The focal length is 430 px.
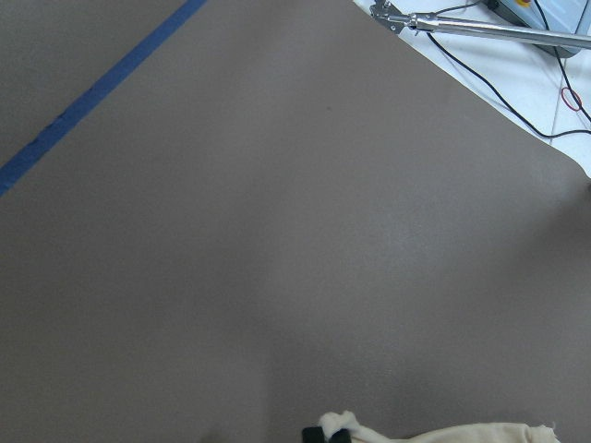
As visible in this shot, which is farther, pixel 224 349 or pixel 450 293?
pixel 450 293

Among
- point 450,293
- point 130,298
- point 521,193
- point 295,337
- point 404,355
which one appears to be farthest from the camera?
point 521,193

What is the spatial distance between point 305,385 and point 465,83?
484mm

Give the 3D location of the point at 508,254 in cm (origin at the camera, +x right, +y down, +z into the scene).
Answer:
(16.2, 2.3, 32.7)

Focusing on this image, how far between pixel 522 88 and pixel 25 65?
60.9 cm

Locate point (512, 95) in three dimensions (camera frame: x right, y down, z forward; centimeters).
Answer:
(30.1, -17.9, 59.6)

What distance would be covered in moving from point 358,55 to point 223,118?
136mm

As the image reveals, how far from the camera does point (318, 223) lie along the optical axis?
27.5cm

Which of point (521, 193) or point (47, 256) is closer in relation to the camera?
point (47, 256)

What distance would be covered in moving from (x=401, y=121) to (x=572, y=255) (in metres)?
0.181

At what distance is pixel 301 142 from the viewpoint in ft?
0.965

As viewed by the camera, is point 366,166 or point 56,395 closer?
point 56,395

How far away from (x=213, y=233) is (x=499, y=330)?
20.6cm

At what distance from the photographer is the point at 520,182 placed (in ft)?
1.190

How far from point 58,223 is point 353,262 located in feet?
0.554

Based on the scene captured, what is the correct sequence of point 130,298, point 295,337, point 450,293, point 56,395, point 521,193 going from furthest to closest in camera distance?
point 521,193
point 450,293
point 295,337
point 130,298
point 56,395

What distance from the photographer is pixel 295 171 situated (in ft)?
0.931

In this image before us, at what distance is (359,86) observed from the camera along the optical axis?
13.18 inches

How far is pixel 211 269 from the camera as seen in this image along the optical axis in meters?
0.239

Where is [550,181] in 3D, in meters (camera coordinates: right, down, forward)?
(0.225, -0.038, 0.379)

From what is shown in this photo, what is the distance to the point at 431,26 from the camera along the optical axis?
528mm

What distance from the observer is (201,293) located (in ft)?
0.762

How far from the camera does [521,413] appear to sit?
27.9 centimetres
